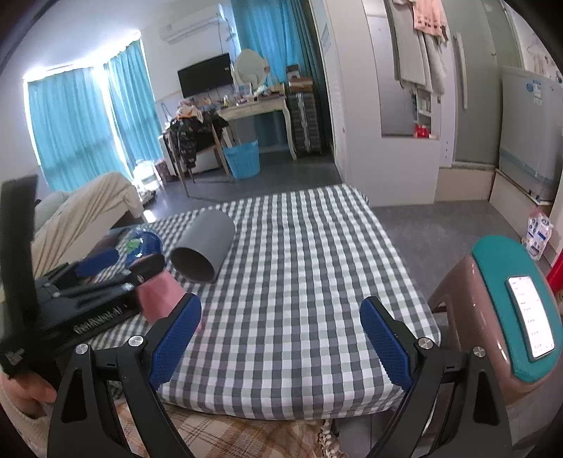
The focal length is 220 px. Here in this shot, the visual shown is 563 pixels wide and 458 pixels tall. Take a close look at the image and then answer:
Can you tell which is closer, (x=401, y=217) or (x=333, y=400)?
(x=333, y=400)

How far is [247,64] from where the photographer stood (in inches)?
74.39

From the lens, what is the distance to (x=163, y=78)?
6.756 feet

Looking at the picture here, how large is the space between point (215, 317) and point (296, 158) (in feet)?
7.332

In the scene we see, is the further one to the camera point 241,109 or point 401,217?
point 241,109

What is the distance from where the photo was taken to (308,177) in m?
1.813

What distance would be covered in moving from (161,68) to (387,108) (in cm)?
295.5

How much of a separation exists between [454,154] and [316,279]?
142.0 cm

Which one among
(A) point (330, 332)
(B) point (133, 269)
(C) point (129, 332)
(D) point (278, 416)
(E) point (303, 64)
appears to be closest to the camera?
(B) point (133, 269)

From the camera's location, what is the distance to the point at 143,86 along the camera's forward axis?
2173 mm

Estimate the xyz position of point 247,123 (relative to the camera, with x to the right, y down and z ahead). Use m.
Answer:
(-0.422, -1.386, 2.387)

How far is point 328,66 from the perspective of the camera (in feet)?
3.931

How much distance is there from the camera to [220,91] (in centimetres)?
219.0

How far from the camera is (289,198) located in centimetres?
44.0

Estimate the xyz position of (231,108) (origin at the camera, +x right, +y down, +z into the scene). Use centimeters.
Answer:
(-52.7, -135.8, 196.5)

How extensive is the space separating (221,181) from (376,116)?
1.650 metres

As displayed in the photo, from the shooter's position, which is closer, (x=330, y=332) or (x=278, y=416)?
(x=278, y=416)

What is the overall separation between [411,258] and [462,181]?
2.664ft

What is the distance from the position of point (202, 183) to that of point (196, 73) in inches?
58.47

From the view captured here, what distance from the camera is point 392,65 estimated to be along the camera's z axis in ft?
2.437

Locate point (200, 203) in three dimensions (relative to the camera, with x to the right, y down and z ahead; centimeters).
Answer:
(-71.9, -29.8, 180.8)

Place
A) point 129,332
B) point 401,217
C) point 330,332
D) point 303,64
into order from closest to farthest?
point 330,332, point 129,332, point 401,217, point 303,64

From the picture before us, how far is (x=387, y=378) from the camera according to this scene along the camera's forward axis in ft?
0.497
